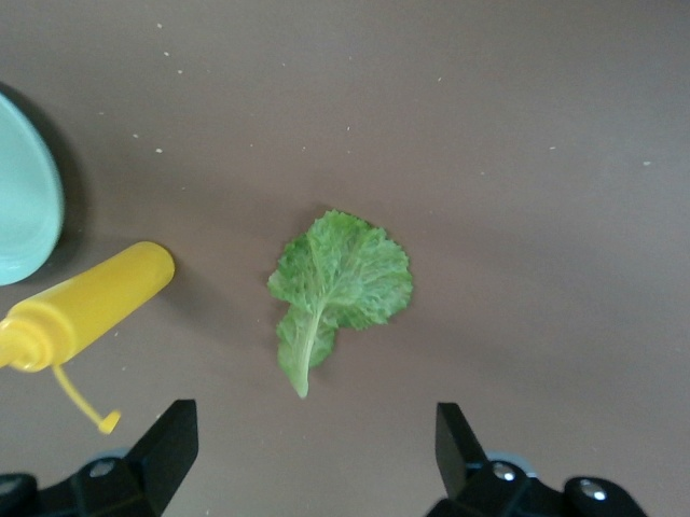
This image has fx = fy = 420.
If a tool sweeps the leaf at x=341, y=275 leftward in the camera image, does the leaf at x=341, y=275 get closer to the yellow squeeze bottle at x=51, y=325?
Yes

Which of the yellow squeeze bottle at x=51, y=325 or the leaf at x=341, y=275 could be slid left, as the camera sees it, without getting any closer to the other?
The yellow squeeze bottle

